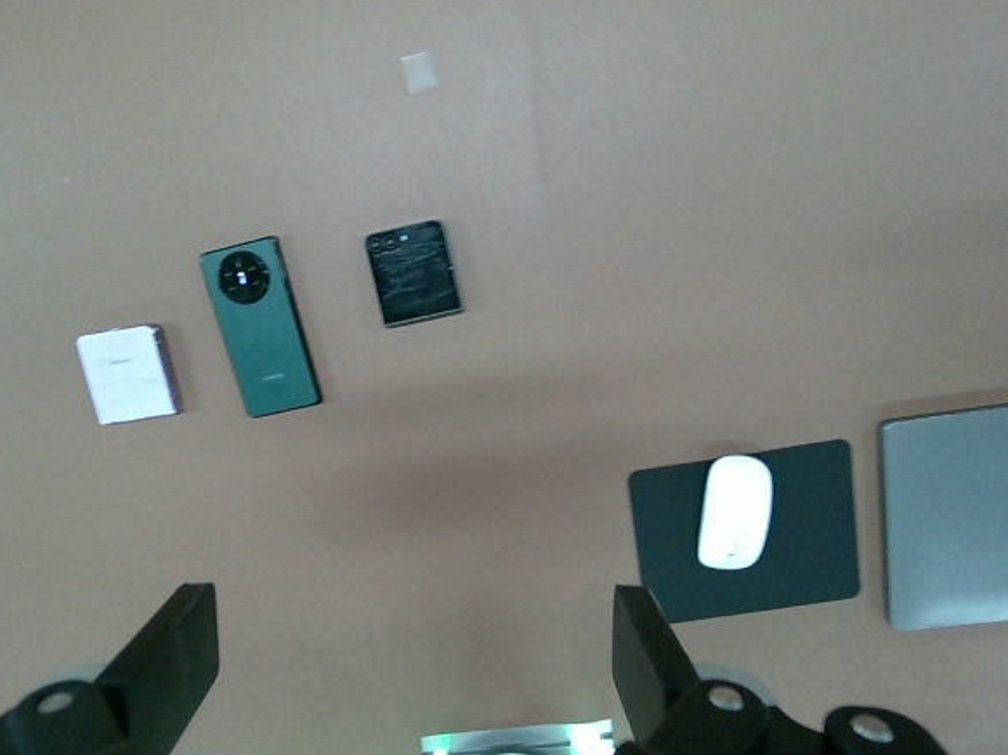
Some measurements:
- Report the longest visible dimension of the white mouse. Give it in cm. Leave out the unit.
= 11.2
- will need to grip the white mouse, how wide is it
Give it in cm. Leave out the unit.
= 6.3
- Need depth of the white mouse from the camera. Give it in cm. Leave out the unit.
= 61.5
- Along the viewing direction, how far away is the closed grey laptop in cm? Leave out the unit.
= 62.1
